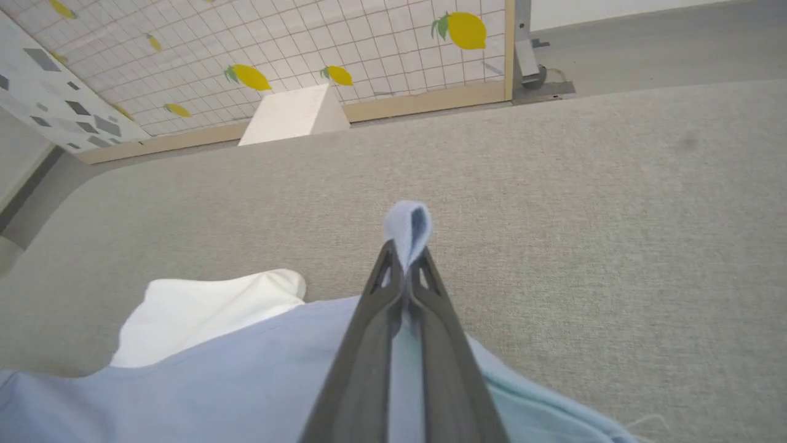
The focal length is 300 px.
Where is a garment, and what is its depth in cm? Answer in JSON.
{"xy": [215, 387], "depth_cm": 18.1}
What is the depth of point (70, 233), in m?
0.380
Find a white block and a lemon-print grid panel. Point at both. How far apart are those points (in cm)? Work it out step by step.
White block: at (294, 114), depth ≈ 78.0 cm
Lemon-print grid panel: at (307, 42), depth ≈ 72.1 cm
Difference across the image ≈ 16.1 cm
Depth difference = 78.0 - 72.1 = 5.9 cm
Distance = sqrt(difference across the image^2 + depth difference^2) = sqrt(16.1^2 + 5.9^2) = 17.1 cm
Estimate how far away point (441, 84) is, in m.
0.771
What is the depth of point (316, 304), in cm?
19.6
